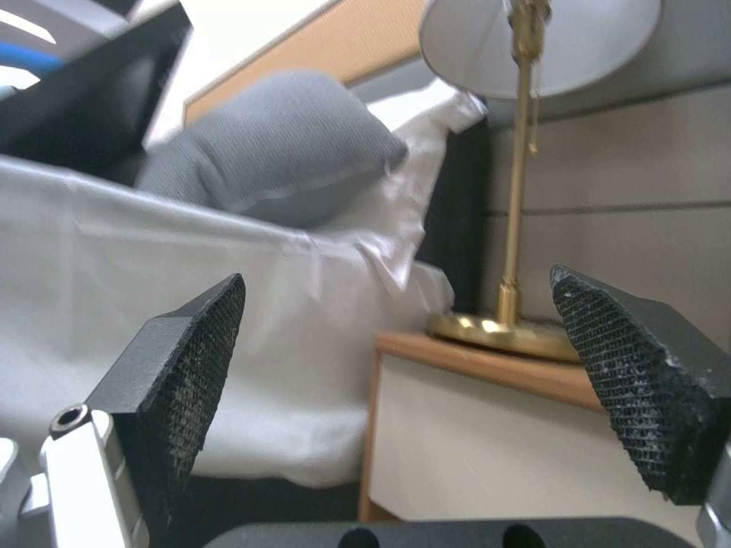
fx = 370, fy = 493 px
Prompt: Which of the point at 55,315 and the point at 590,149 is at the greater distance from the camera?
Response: The point at 590,149.

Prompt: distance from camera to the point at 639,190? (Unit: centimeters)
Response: About 56.9 cm.

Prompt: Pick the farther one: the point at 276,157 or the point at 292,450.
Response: The point at 276,157.

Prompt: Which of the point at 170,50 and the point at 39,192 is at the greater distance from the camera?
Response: The point at 170,50.

